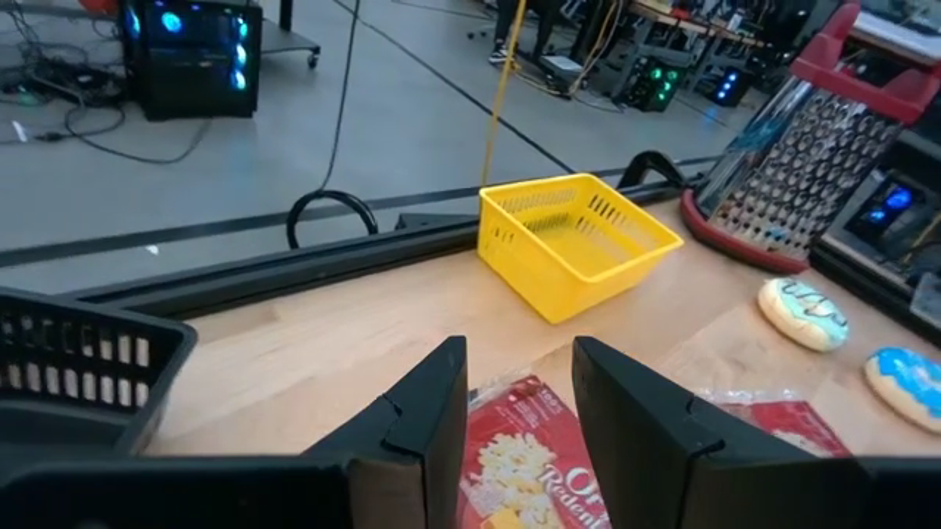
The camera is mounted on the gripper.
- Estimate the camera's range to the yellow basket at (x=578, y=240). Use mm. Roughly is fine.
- 453 millimetres
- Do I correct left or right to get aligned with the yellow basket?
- Right
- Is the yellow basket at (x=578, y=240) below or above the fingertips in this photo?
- Above
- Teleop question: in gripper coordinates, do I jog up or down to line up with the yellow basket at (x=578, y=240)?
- Down
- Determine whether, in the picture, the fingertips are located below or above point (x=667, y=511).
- Above
